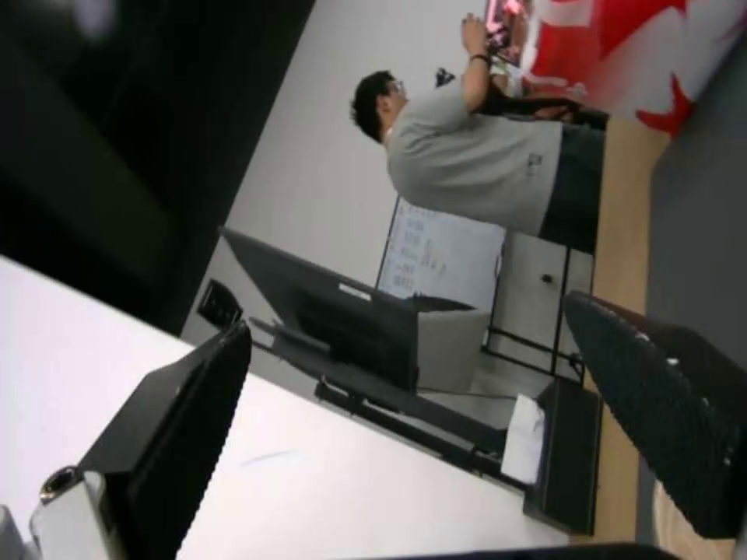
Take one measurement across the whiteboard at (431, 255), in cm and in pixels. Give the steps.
True size ≈ 95.6 cm
Edge pixels: (387, 245), (499, 271)
Size in the image = √((499 − 387)² + (271 − 245)²) = 115 px
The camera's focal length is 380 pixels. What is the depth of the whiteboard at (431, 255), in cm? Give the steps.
Distance = focal length × true size ÷ size in the image = 380 × 95.6 ÷ 115 = 315.9 cm
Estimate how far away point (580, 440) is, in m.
0.720
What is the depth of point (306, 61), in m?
4.061
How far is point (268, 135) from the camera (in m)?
3.832
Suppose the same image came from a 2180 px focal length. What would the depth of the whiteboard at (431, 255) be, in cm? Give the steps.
Distance = focal length × true size ÷ size in the image = 2180 × 95.6 ÷ 115 = 1812.2 cm
